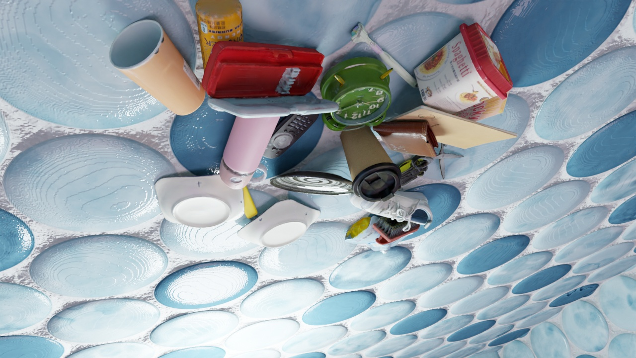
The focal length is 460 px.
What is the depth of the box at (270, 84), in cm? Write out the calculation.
Opposite edges: (207, 100), (338, 105)
Actual size parallel to the image plane: about 18.1 cm
Size in pixels = sqrt((338 - 207)^2 + (105 - 100)^2) = 131 px
Depth = focal length * actual size / size in pixels = 460 * 18.1 / 131 = 63.6 cm
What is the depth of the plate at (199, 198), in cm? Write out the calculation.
Opposite edges: (158, 203), (243, 199)
Actual size parallel to the image plane: about 16.4 cm
Size in pixels = sqrt((243 - 158)^2 + (203 - 199)^2) = 85 px
Depth = focal length * actual size / size in pixels = 460 * 16.4 / 85 = 88.8 cm
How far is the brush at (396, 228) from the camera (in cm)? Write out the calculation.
Opposite edges: (374, 223), (416, 231)
Actual size parallel to the image plane: about 10.8 cm
Size in pixels = sqrt((416 - 374)^2 + (231 - 223)^2) = 43 px
Depth = focal length * actual size / size in pixels = 460 * 10.8 / 43 = 115.5 cm
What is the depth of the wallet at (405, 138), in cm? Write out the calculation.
Opposite edges: (373, 129), (435, 136)
Actual size parallel to the image plane: about 11.7 cm
Size in pixels = sqrt((435 - 373)^2 + (136 - 129)^2) = 62 px
Depth = focal length * actual size / size in pixels = 460 * 11.7 / 62 = 86.8 cm
